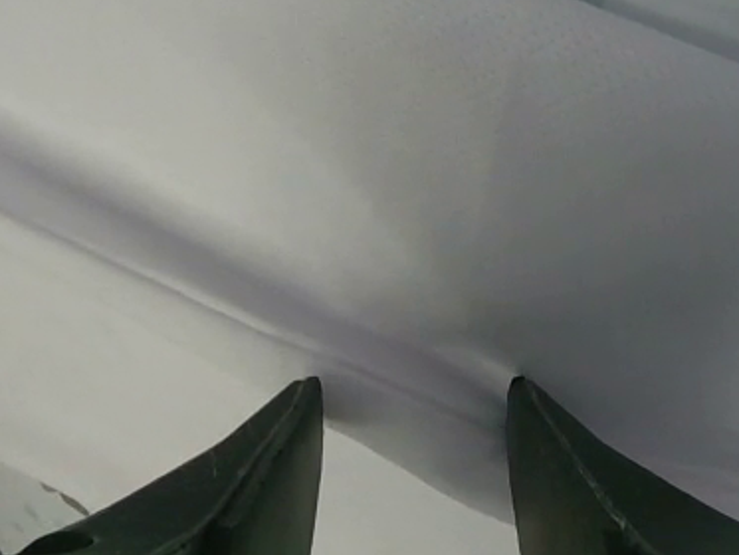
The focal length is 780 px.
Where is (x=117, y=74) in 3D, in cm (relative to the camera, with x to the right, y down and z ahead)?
(-4.8, -3.9, 15.4)

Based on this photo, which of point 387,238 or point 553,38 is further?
point 387,238

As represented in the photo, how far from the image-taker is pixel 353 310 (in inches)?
6.53

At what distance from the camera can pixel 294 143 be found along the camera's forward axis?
145 millimetres

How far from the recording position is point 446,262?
14.7 centimetres

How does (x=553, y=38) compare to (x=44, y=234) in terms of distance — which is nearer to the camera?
(x=553, y=38)

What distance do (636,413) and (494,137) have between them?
6.2 centimetres

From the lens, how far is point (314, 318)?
0.17m

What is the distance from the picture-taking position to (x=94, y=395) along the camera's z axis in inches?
9.37

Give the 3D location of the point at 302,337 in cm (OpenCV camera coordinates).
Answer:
(-1.5, 1.4, 17.8)

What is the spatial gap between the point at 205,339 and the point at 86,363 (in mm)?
54

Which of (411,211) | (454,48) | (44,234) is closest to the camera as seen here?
(454,48)

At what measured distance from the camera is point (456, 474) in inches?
7.19

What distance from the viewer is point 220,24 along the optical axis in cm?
13.7

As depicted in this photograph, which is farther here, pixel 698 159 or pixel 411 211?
pixel 411 211

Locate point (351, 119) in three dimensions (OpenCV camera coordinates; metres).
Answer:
(-0.003, -0.027, 0.137)

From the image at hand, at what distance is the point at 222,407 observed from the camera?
210 mm

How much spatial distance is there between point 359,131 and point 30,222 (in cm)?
10.2

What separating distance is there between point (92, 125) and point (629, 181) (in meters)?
0.11

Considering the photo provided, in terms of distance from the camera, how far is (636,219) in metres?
0.12

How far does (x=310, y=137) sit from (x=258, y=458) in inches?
2.55

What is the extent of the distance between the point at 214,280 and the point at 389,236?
4.9 cm

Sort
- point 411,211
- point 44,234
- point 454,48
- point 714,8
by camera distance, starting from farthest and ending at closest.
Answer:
point 44,234 > point 411,211 > point 454,48 > point 714,8
